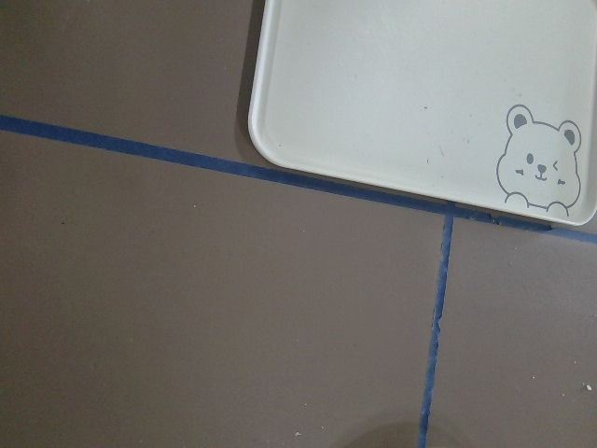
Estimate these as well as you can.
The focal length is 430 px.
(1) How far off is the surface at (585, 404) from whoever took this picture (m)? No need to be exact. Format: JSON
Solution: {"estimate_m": 0.47}
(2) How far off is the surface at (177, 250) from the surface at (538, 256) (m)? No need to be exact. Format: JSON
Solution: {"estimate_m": 0.36}
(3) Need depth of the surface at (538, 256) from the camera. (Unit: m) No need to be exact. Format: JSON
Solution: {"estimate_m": 0.44}
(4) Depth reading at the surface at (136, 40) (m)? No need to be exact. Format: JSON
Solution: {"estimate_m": 0.31}
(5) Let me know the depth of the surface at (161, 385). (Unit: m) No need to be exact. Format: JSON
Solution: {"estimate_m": 0.32}
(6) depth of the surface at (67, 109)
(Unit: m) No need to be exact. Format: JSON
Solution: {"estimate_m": 0.30}
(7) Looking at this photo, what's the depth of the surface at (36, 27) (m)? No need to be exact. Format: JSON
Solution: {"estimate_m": 0.29}
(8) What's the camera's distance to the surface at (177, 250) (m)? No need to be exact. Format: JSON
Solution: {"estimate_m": 0.32}
